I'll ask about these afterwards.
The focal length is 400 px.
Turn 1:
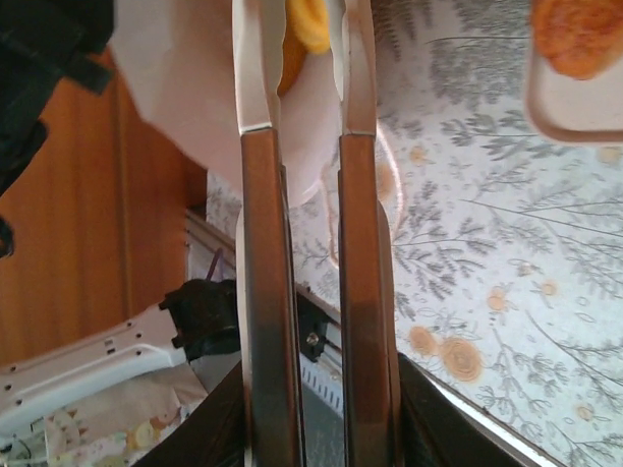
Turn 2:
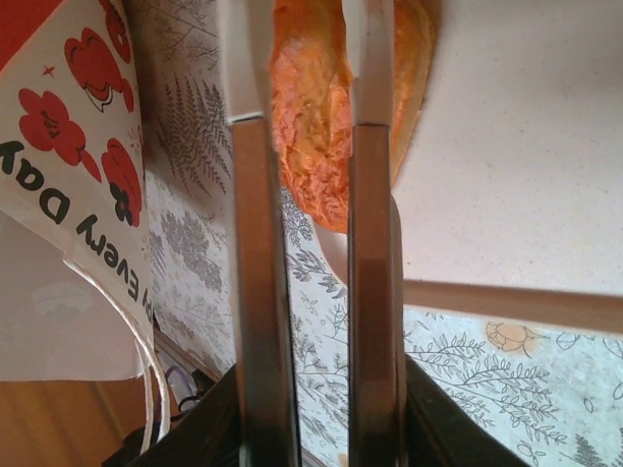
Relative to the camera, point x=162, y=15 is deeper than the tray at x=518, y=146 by 15.6 centimetres.
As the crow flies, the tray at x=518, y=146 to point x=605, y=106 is 2.8 centimetres.
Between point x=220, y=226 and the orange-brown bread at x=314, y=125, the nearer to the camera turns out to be the orange-brown bread at x=314, y=125.
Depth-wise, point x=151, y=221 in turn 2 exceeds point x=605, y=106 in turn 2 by 38.6 centimetres.
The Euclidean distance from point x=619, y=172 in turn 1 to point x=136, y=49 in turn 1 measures 30.4 centimetres.
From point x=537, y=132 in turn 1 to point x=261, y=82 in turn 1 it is 24.7 centimetres.
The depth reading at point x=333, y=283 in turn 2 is 25.6 centimetres.
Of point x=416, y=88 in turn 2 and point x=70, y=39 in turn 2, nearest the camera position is point x=416, y=88 in turn 2.
